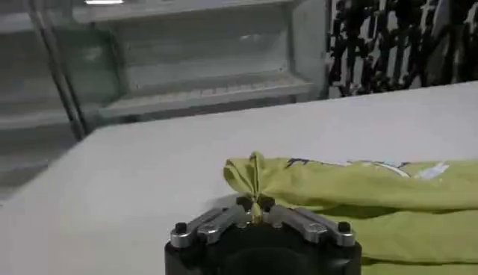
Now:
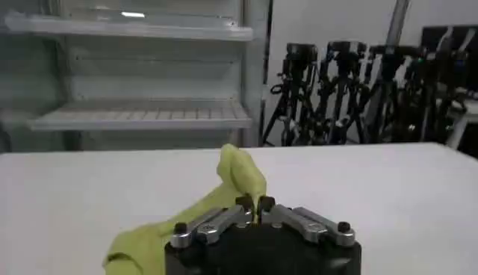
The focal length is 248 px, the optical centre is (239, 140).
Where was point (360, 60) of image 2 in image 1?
[422, 7]
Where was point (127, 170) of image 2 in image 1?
[222, 127]
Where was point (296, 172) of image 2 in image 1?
[399, 112]
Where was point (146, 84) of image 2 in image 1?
[194, 65]
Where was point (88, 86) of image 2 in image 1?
[141, 74]
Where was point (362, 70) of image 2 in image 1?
[423, 18]
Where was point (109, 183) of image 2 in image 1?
[212, 138]
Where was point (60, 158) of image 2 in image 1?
[152, 125]
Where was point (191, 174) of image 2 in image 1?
[288, 124]
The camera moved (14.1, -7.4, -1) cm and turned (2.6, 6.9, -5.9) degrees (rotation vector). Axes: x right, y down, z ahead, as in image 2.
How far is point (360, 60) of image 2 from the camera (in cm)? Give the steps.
In image 1: (422, 7)
Lens distortion: small
With the camera's turn undone = (422, 7) rotated by (-2.6, -6.9, 5.9) degrees = (387, 47)
Shift in x = 387 - 360 = 27 px
Pixels from centre = 387 - 239 = 148 px
Depth = (focal length · move right - pixels from centre · move ahead) / shift = (248 · 14.1 - 148 · (-1)) / 27 = (3496.8 - (-148)) / 27 = 3644.8 / 27 = 135.0 cm
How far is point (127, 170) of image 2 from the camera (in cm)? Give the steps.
In image 1: (222, 127)
Lens distortion: small
With the camera's turn undone = (222, 127) rotated by (-2.6, -6.9, 5.9) degrees = (193, 135)
Shift in x = 193 - 127 = 66 px
Pixels from centre = 193 - 239 = -46 px
Depth = (focal length · move right - pixels from centre · move ahead) / shift = (248 · 14.1 - (-46) · (-1)) / 66 = (3496.8 - 46) / 66 = 3450.8 / 66 = 52.3 cm
